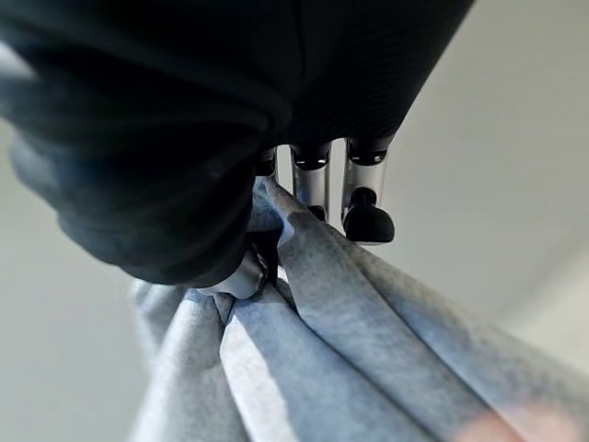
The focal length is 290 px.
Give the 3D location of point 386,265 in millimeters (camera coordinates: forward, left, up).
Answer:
(100, -37, -10)

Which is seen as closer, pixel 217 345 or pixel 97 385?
pixel 217 345

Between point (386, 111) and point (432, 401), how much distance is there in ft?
0.270

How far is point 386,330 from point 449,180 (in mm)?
430

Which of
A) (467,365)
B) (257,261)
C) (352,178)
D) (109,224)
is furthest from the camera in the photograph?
(352,178)

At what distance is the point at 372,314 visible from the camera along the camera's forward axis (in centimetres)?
8.9

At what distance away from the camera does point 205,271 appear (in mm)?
83

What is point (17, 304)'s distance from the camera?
0.439m

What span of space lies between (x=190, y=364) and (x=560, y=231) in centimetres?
51.8

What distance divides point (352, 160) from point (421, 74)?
5.1cm

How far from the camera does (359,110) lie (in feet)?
0.269

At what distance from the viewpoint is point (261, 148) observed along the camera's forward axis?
0.090 metres

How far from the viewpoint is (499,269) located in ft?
1.347

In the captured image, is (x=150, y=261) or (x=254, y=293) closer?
(x=150, y=261)

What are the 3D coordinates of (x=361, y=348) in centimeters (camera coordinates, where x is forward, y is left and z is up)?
(8.7, -2.4, -3.4)

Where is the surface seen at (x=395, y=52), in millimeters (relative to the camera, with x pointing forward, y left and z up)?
(66, -26, 42)

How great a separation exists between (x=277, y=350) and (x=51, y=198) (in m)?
0.074

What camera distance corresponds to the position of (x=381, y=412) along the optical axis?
80 millimetres

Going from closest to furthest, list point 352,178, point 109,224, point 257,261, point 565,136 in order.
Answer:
point 109,224 < point 257,261 < point 352,178 < point 565,136

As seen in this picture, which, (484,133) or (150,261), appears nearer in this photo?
(150,261)

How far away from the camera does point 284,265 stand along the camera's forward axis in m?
0.104

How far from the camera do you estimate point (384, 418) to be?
3.12 inches
